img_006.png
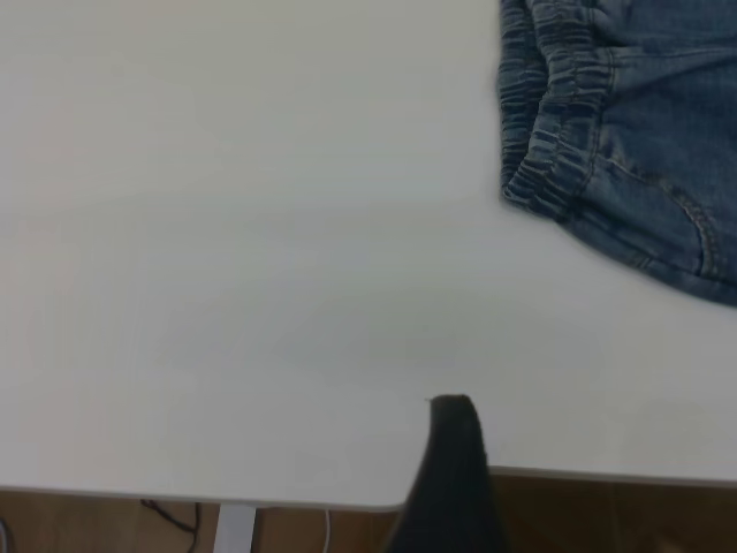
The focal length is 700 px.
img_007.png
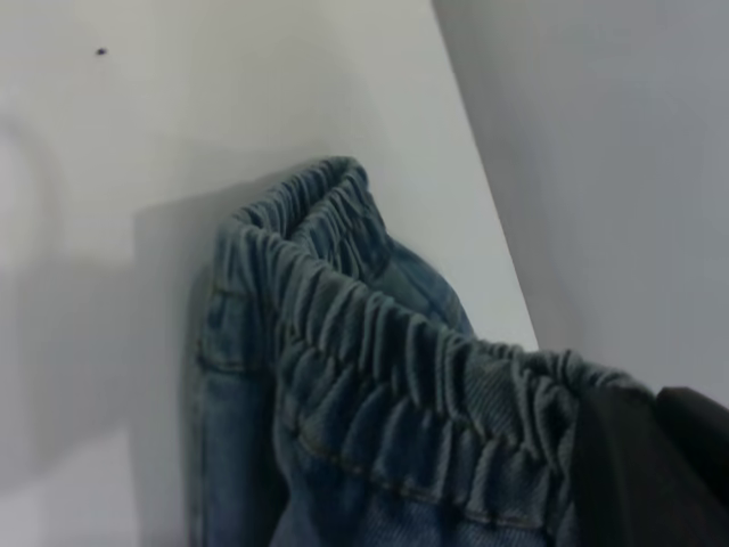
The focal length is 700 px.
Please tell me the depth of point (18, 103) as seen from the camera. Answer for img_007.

19.8 cm.

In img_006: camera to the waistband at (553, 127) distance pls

47.7 cm.

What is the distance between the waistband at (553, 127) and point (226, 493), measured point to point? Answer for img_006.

31.1 cm.

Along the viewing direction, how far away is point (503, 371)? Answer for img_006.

41.1 cm.

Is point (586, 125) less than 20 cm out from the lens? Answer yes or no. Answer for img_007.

No.

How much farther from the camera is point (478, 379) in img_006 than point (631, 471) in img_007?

31.5 cm.

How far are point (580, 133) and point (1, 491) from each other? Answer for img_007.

33.7 cm.

